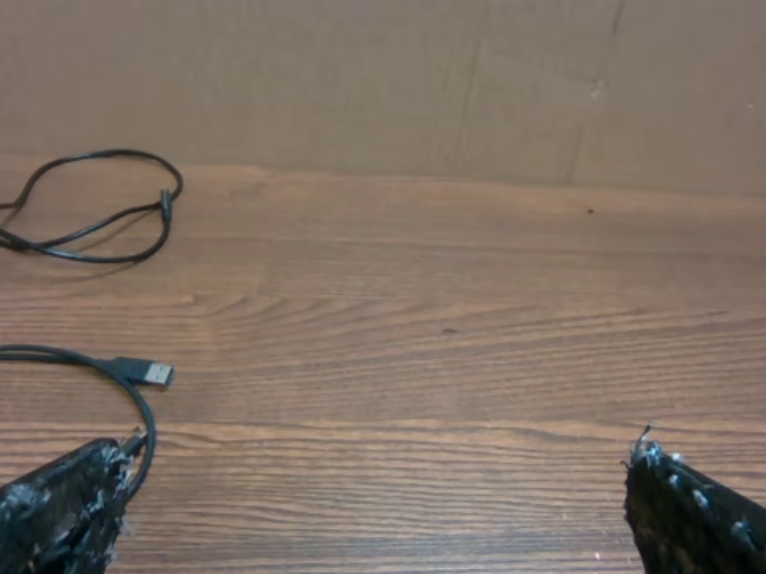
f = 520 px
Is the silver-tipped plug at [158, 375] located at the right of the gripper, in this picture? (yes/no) no
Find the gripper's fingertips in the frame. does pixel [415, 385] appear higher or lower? higher
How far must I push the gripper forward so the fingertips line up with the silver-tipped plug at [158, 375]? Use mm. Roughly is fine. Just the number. 191
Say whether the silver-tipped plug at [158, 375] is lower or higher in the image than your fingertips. higher
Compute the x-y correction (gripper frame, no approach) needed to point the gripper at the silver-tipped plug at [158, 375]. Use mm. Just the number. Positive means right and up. -139, -116
